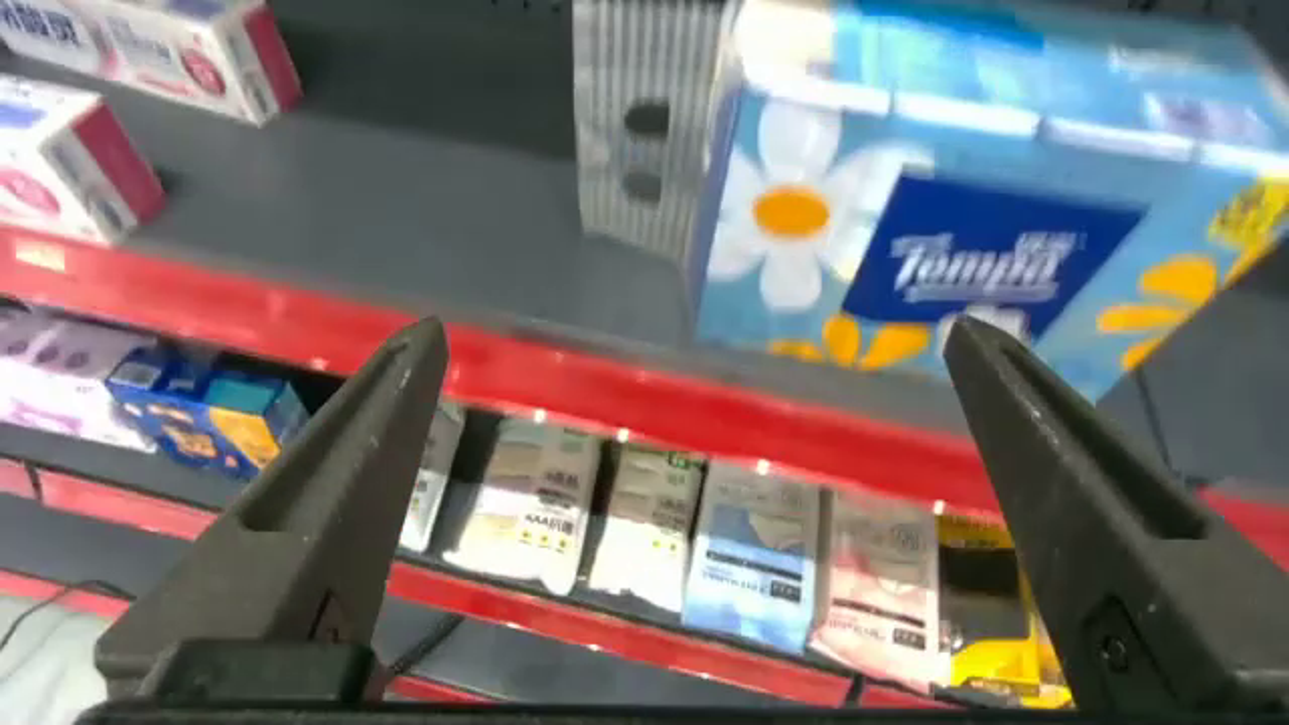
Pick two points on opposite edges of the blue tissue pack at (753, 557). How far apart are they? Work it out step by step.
Real size ≈ 12.9 cm
Edge pixels: (693, 546), (814, 568)
Size in the image = √((814 - 693)² + (568 - 546)²) = 123 px
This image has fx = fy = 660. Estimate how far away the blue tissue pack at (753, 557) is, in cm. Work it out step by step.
Depth = focal length · real size / size in the image = 660 · 12.9 / 123 = 69.2 cm
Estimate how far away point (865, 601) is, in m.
0.645
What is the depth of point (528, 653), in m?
0.929
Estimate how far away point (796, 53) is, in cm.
24.6
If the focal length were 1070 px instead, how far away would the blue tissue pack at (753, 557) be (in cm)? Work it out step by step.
Depth = focal length · real size / size in the image = 1070 · 12.9 / 123 = 112.2 cm
